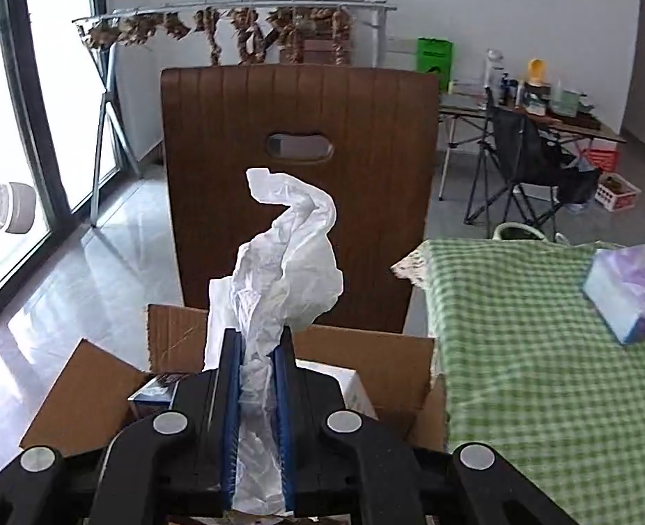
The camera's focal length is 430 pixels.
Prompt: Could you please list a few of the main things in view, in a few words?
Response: Cardboard box, crumpled white material, checked cloth, chairs, desk

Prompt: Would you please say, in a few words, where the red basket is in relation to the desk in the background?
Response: On the floor, under the desk

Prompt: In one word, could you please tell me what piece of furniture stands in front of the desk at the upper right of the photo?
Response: Chair

Prompt: Could you estimate how much farther the brown chair at column 379, row 177 is from the camera than pixel column 286, row 226, in inches? Format: JSON
Response: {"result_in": 17.4}

